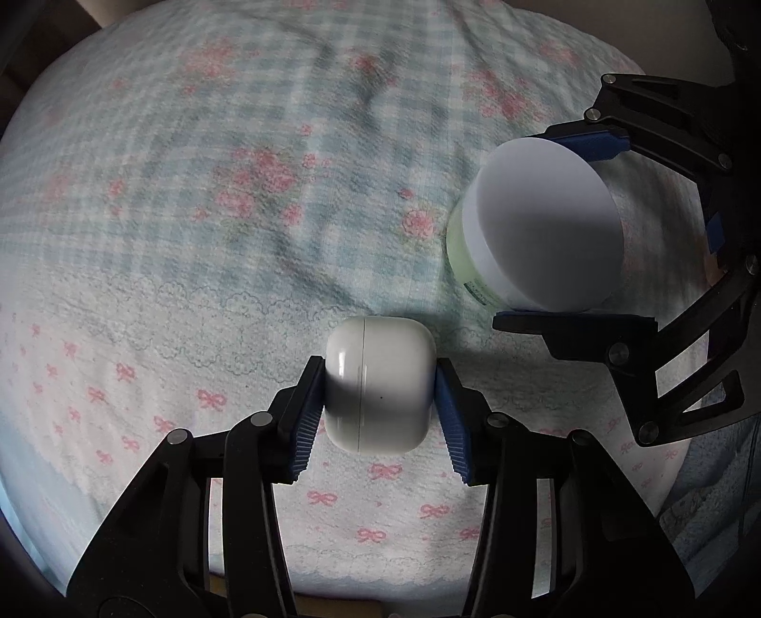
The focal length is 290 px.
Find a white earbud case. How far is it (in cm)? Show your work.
Location: (379, 382)
Edge pixels: (325, 385), (434, 387)
Size in pixels = sqrt((434 - 325)**2 + (387 - 385)**2) = 109 px
Actual size ~ 4.0 cm
Distance = focal length * actual size / size in pixels = 290 * 4.0 / 109 = 10.6 cm
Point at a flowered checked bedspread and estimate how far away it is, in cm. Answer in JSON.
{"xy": [237, 214], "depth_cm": 12.2}
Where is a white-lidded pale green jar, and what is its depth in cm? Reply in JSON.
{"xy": [542, 228], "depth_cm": 8.6}
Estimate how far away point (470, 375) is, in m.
0.129
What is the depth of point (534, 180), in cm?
8.7
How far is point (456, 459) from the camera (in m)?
0.073
